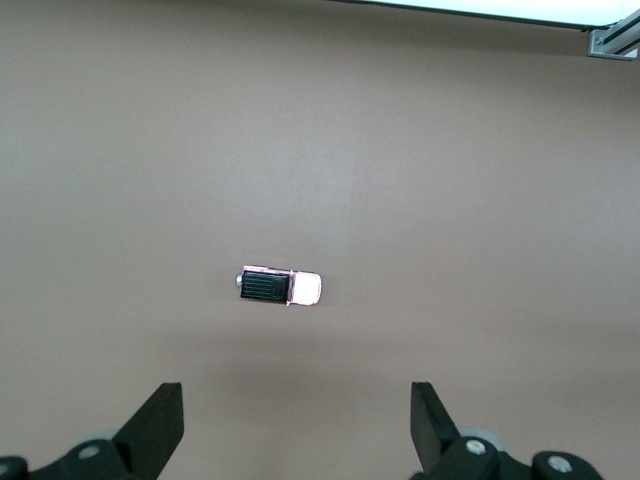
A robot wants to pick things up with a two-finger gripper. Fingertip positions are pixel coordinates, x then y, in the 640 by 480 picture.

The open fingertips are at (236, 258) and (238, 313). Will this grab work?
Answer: No

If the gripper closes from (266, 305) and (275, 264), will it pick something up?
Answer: Yes

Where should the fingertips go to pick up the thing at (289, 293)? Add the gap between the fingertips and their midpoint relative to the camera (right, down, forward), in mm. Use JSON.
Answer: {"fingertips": [[276, 306], [281, 263]], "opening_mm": 69, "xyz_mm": [-70, 65, 613]}

